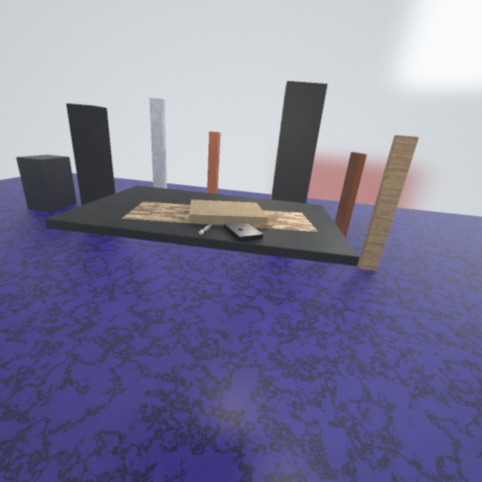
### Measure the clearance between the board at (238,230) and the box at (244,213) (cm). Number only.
1.0

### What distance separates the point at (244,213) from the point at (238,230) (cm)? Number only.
11.1

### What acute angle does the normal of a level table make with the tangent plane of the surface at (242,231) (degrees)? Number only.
89

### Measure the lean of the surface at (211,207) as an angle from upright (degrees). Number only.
90

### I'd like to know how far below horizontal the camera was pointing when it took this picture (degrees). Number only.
22

